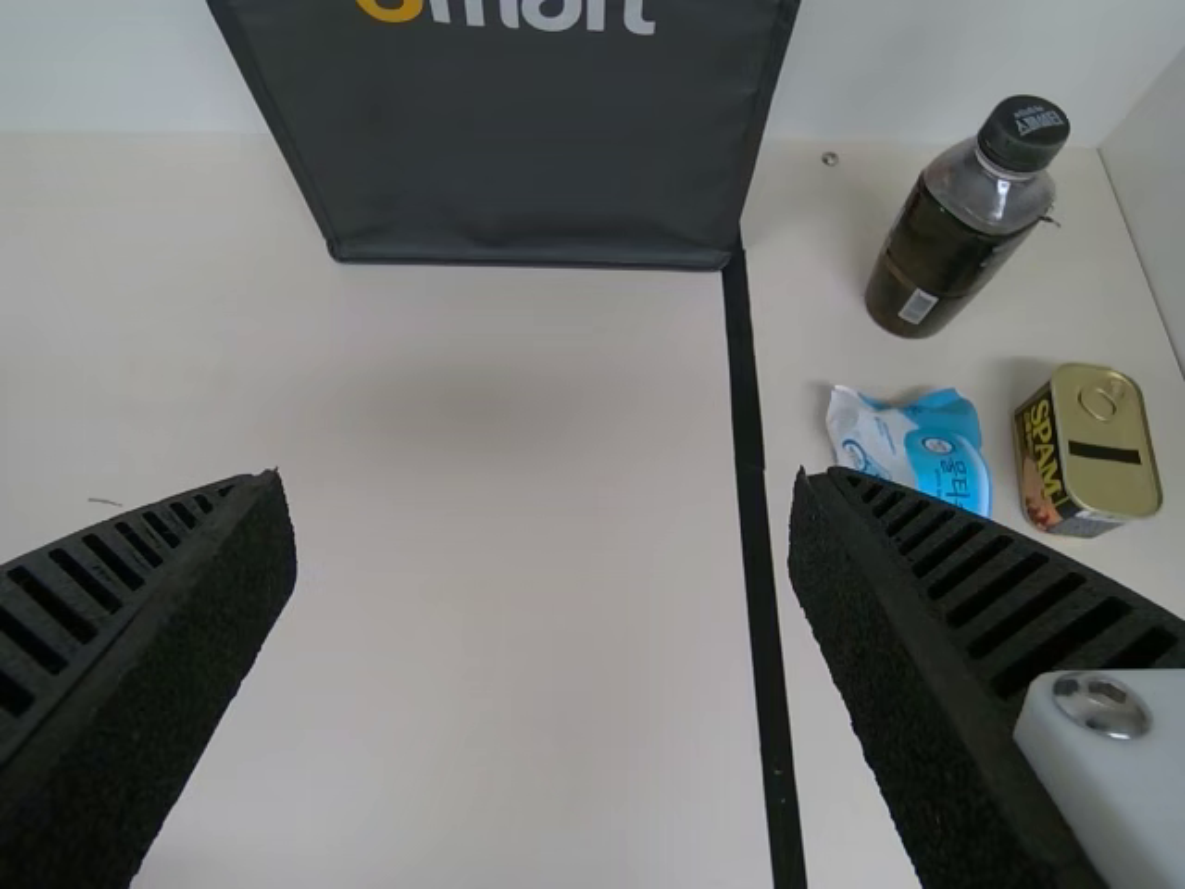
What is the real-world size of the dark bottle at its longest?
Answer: 6.6 in
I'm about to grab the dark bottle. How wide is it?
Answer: 2.9 in
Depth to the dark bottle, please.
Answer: 16.5 in
